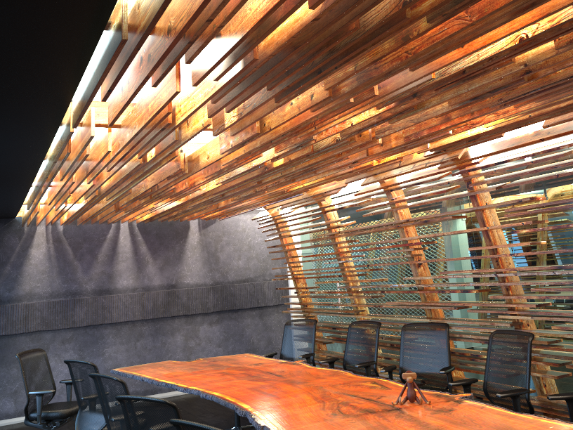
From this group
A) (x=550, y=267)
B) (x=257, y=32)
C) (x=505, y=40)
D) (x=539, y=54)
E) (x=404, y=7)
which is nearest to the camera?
(x=404, y=7)

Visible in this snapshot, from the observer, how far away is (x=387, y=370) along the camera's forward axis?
6.76 meters

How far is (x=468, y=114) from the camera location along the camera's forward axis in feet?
14.3

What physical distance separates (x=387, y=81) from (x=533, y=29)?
102 cm

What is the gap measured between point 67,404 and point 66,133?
460 centimetres

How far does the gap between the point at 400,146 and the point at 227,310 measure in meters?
6.78

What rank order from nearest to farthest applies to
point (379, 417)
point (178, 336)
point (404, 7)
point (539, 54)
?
point (404, 7) → point (539, 54) → point (379, 417) → point (178, 336)

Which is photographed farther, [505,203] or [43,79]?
[505,203]

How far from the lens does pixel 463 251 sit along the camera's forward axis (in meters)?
8.01

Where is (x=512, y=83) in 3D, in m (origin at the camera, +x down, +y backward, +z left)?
(-0.79, -3.64, -1.38)

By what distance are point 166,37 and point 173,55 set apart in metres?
0.15

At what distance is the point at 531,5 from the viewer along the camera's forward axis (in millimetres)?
2468

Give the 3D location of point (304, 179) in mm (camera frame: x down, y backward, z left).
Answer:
(-412, -7137, -208)

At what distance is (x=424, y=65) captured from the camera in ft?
10.4

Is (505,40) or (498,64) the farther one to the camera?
(498,64)

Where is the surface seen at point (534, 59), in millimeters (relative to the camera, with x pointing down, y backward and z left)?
(-842, -3232, -1356)

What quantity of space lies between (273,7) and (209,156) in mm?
3392

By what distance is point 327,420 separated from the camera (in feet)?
15.7

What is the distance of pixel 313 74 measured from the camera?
321cm

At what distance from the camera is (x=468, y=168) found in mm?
5968

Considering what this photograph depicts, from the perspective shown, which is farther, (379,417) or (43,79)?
(379,417)

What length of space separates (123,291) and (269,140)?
267 inches

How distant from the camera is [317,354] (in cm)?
1043
